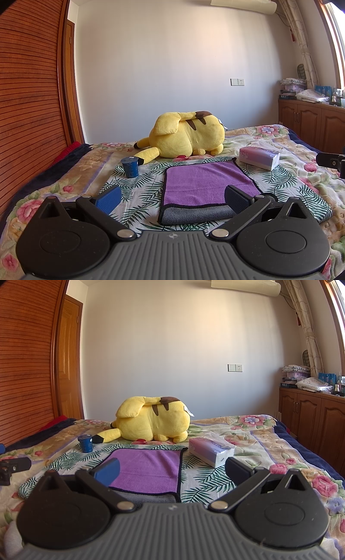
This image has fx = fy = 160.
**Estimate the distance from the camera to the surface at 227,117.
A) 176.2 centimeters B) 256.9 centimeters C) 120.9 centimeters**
A

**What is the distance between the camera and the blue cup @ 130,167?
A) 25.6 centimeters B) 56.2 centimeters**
B

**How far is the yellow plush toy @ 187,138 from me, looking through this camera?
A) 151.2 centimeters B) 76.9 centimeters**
B

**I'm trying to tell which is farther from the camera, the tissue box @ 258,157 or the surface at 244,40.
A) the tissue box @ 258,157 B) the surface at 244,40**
B

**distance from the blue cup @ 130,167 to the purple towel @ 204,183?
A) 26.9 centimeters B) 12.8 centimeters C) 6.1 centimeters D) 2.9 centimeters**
A

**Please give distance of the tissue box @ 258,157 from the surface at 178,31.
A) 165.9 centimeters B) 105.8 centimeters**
A

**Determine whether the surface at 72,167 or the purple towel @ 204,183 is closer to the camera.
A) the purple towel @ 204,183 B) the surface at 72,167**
A

